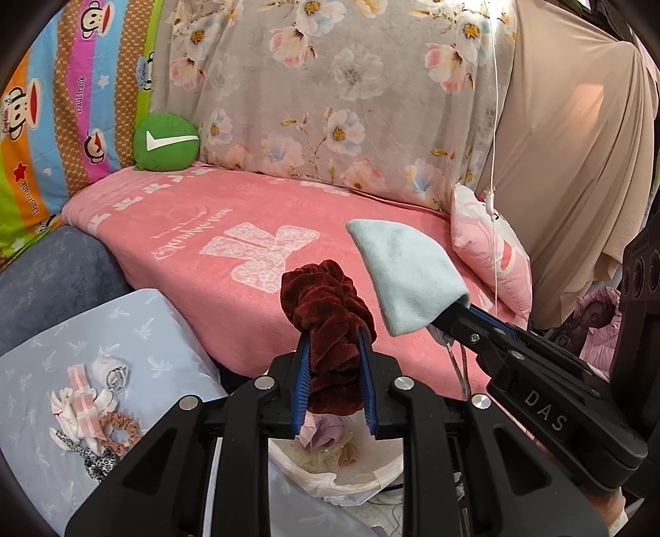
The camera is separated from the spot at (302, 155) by 932 millimeters.
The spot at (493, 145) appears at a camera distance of 669 millimeters.
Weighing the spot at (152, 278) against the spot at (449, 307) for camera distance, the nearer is the spot at (449, 307).
